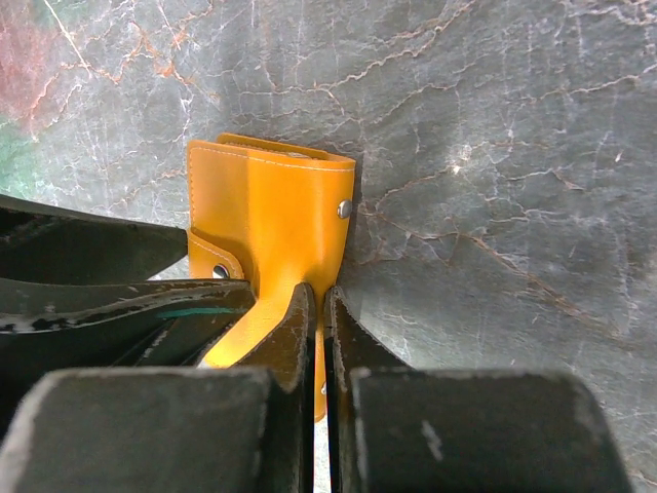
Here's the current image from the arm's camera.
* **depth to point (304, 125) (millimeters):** 152
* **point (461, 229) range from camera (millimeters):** 124
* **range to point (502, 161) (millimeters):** 113
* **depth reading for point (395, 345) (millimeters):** 147
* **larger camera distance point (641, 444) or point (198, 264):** point (198, 264)
